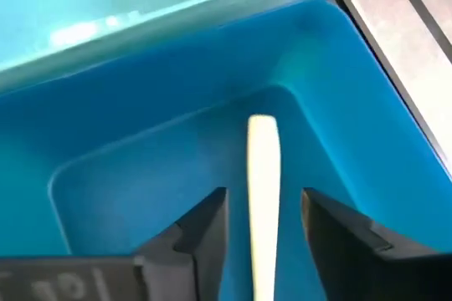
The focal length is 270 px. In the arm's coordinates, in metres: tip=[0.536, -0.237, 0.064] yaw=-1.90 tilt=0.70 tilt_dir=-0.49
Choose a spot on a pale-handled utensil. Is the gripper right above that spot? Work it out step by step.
Pale-handled utensil: pixel (263, 168)
Spot straight below the gripper: (254, 206)
Gap right in the image ≈ 0.005 m
Gap up in the image ≈ 0.021 m
Image right, in the arm's axes = (cos(yaw), sin(yaw)) = (cos(-1.90), sin(-1.90)) = (-0.323, -0.946)
Image up, in the arm's axes = (-sin(yaw), cos(yaw)) = (0.946, -0.323)
Move = gap right · image right + gap up · image up = 0.005 · (-0.323, -0.946) + 0.021 · (0.946, -0.323) = (0.018, -0.012) m
Target = tip + move = (0.536, -0.237) + (0.018, -0.012) = (0.554, -0.249) m
Length of the move = √(0.018² + (-0.012)²) = 0.022 m
Lined up (within 0.02 m)? 0.022 ≥ 0.02, so no
